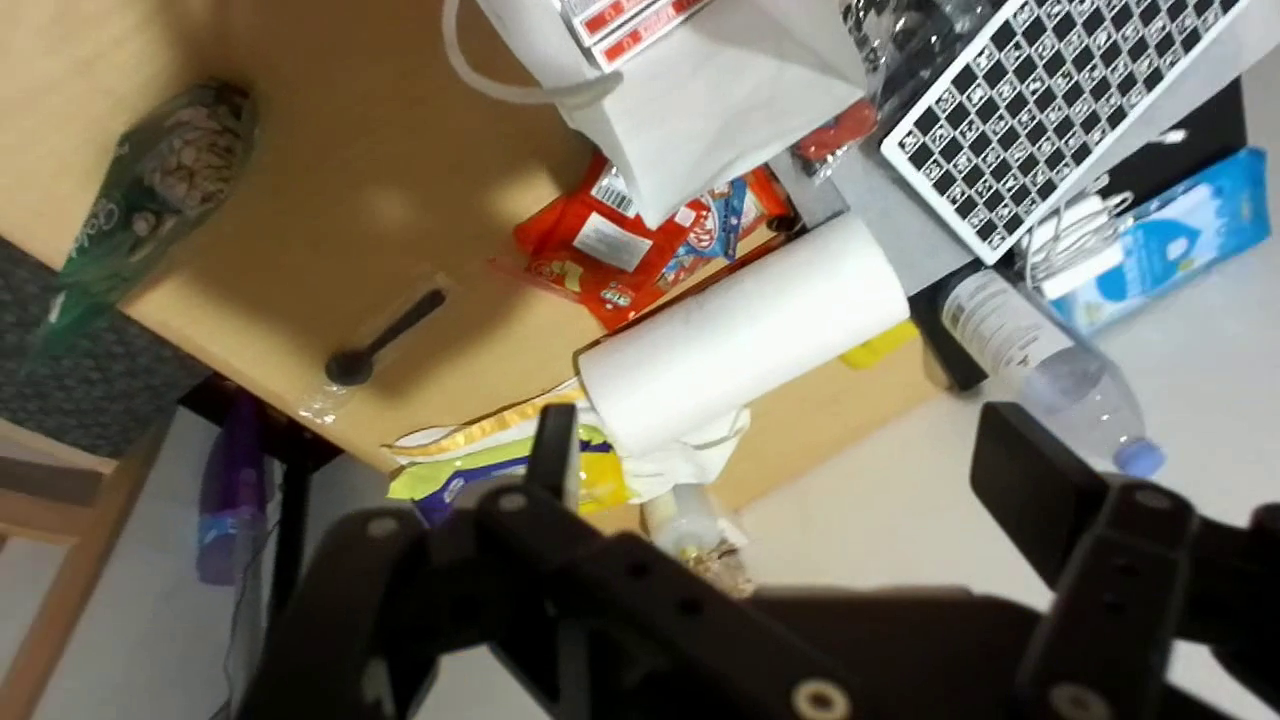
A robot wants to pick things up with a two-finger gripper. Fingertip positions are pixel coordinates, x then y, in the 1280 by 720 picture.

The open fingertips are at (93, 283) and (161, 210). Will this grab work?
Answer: No

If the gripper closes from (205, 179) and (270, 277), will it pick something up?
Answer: No

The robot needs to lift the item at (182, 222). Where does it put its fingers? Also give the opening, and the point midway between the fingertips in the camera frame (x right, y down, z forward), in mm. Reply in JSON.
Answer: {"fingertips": [[67, 205], [180, 285]], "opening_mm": 67, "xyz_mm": [-295, -65, 418]}

